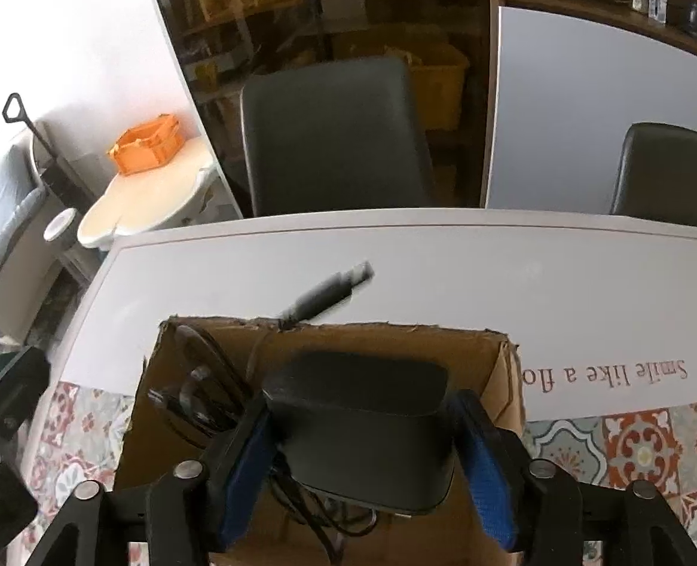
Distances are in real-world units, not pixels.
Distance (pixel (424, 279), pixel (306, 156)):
19 inches
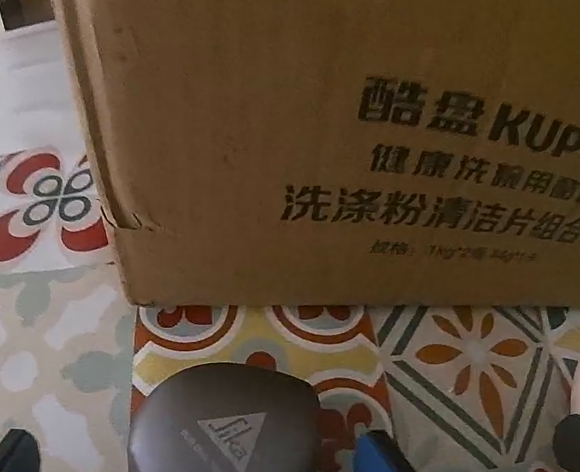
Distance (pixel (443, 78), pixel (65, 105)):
10 inches
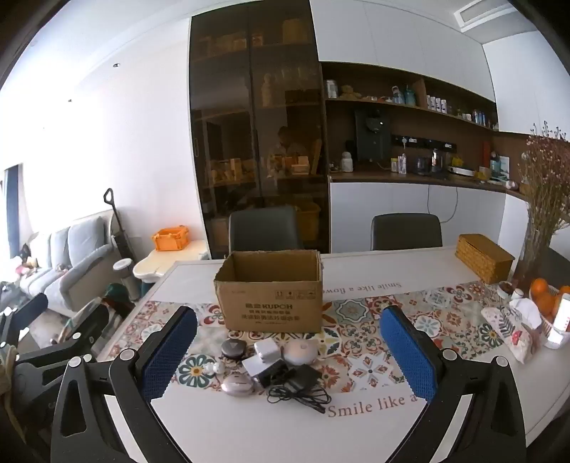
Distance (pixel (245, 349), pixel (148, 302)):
17 inches
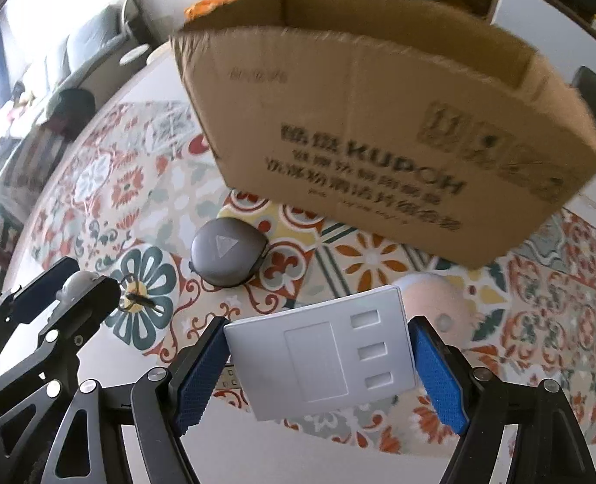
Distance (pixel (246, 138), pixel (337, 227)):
4 inches
